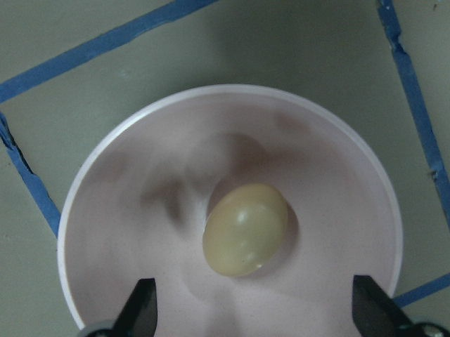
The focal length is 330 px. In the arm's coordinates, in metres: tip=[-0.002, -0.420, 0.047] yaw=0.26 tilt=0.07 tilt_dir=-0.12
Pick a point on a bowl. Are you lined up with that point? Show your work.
Bowl: at (143, 196)
Going straight down, the gripper lands at: (248, 272)
Gap right in the image ≈ -0.058 m
Gap up in the image ≈ 0.039 m
Image right, in the arm's axes = (cos(yaw), sin(yaw)) = (cos(0.26), sin(0.26)) = (0.966, 0.257)
Image up, in the arm's axes = (-sin(yaw), cos(yaw)) = (-0.257, 0.966)
Move = gap right * image right + gap up * image up = -0.058 * (0.966, 0.257) + 0.039 * (-0.257, 0.966) = (-0.066, 0.023) m
Target = tip + move = (-0.002, -0.420) + (-0.066, 0.023) = (-0.068, -0.397) m
Distance to move = sqrt((-0.066)^2 + 0.023^2) = 0.070 m
Lined up (within 0.02 m)? 0.070 >= 0.02, so no
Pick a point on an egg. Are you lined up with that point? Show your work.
Egg: at (246, 226)
Going straight down, the gripper lands at: (248, 272)
Gap right in the image ≈ 0.000 m
Gap up in the image ≈ 0.026 m
Image right, in the arm's axes = (cos(yaw), sin(yaw)) = (cos(0.26), sin(0.26)) = (0.966, 0.257)
Image up, in the arm's axes = (-sin(yaw), cos(yaw)) = (-0.257, 0.966)
Move = gap right * image right + gap up * image up = 0.000 * (0.966, 0.257) + 0.026 * (-0.257, 0.966) = (-0.007, 0.025) m
Target = tip + move = (-0.002, -0.420) + (-0.007, 0.025) = (-0.009, -0.395) m
Distance to move = sqrt((-0.007)^2 + 0.025^2) = 0.026 m
Lined up (within 0.02 m)? 0.026 >= 0.02, so no
